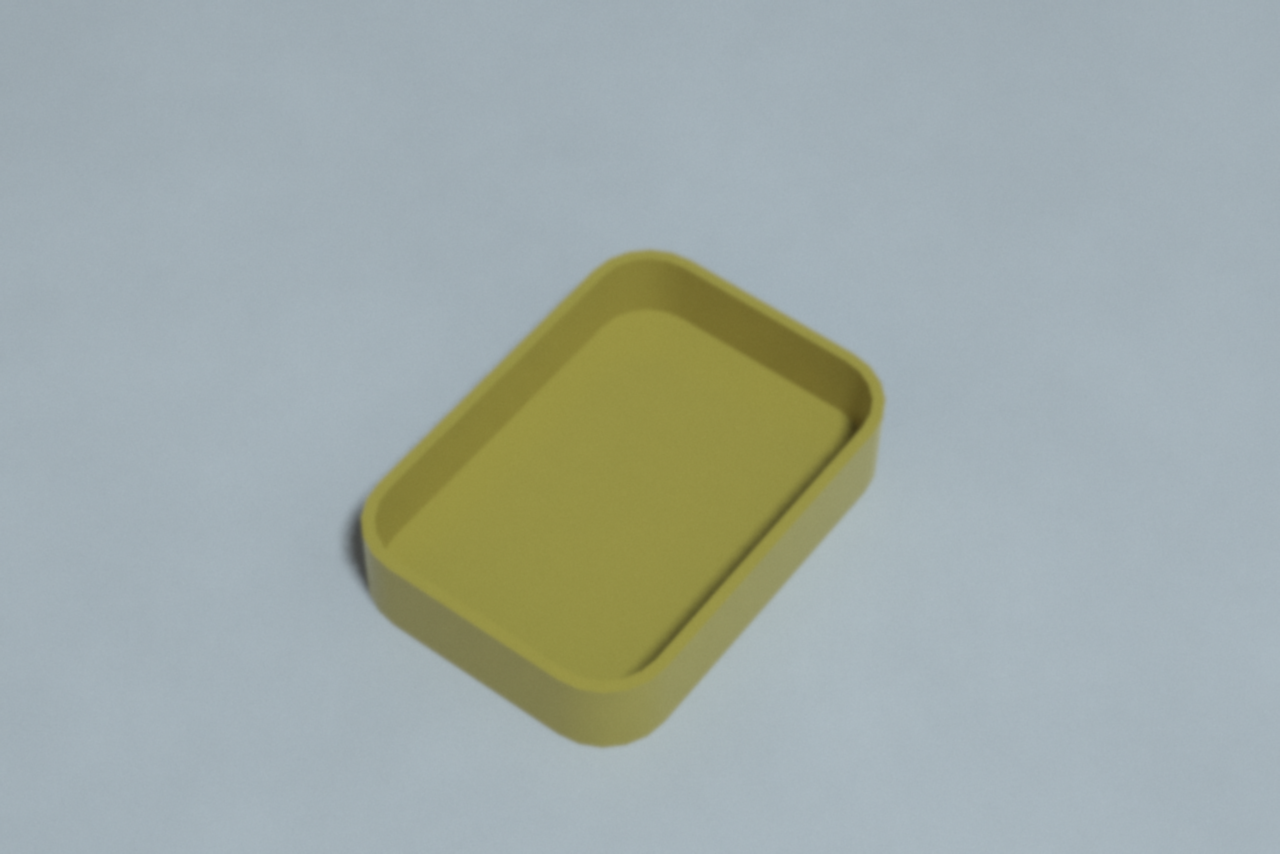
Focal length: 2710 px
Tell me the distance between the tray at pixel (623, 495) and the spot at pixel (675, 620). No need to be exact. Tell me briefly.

Around 29 mm.

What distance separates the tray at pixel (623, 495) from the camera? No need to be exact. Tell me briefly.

That's 504 mm.

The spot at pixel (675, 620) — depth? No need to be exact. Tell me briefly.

Close to 487 mm.

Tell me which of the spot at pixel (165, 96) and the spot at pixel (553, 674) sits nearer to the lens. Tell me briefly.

I'd say the spot at pixel (553, 674).

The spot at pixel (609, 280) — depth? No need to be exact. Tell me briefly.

Depth: 519 mm.

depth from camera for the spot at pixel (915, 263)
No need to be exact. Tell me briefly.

It's about 544 mm away.

